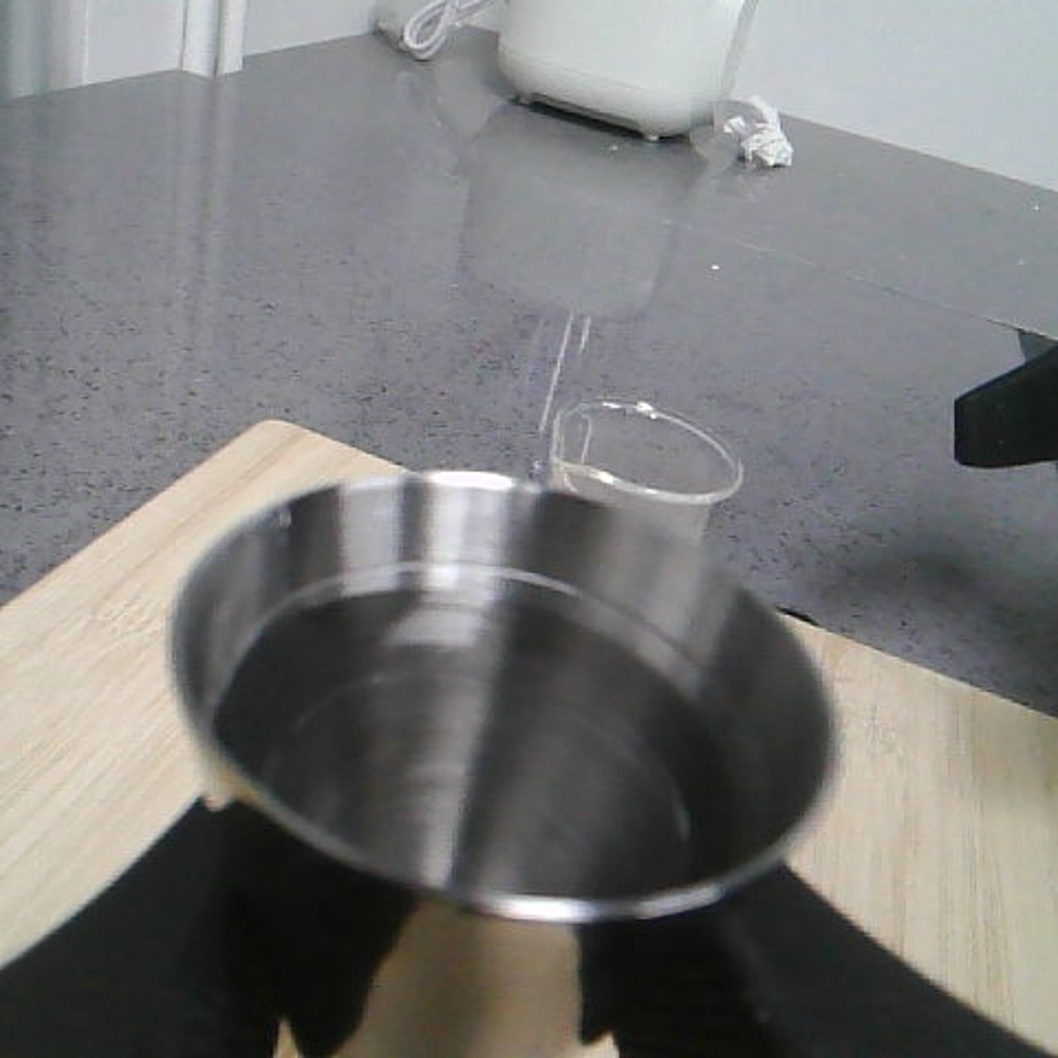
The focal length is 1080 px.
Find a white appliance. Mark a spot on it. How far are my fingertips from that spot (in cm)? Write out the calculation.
Where the fingertips would meet: pixel (455, 793), depth: about 11.6 cm
White appliance: pixel (642, 65), depth: about 93.2 cm
Forward = object depth - fingertip depth = 93.2 - 11.6 = 81.6 cm
Right of the fingertips: about 15.6 cm
Down from the fingertips: about -39.1 cm
Total distance = sqrt(forward^2 + right^2 + down^2) = sqrt(81.6^2 + 15.6^2 + (-39.1)^2) = 91.8 cm
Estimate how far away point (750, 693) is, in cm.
9.1
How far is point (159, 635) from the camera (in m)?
0.27
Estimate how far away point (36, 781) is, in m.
0.22
